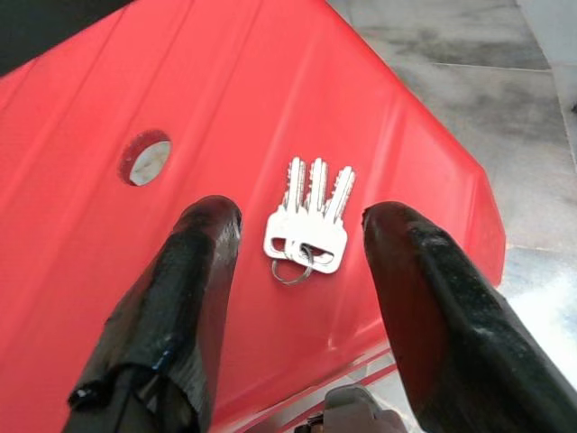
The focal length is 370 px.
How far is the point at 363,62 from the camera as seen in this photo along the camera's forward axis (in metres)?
0.17

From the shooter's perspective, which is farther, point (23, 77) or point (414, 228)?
point (23, 77)

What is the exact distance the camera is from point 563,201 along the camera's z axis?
53.9 cm

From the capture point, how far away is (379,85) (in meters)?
0.16

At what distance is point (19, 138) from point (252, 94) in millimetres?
141

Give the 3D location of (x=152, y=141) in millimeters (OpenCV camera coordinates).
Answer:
(-69, -38, 190)

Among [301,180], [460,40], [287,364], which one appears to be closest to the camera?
[287,364]

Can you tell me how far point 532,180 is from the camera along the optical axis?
561 mm

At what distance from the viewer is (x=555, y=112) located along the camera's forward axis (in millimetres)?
596

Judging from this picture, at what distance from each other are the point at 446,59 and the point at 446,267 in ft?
2.45

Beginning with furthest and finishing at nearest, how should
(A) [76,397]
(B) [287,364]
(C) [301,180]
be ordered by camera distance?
(C) [301,180]
(B) [287,364]
(A) [76,397]

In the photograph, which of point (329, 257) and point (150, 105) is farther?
point (150, 105)

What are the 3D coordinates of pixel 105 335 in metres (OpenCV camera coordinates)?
(-0.029, 0.019, 0.058)

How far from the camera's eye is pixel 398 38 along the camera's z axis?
0.73 metres

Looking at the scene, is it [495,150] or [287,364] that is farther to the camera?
[495,150]

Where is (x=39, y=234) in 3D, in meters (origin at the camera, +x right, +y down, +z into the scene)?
(-0.120, 0.010, 0.178)

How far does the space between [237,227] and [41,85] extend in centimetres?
20.2

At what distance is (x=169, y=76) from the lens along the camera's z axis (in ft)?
0.67

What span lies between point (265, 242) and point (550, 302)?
1.717 feet

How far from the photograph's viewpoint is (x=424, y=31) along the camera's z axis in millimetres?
722

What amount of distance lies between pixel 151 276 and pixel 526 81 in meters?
0.76

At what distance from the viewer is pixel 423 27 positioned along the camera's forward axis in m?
0.73

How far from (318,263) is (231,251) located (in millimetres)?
52
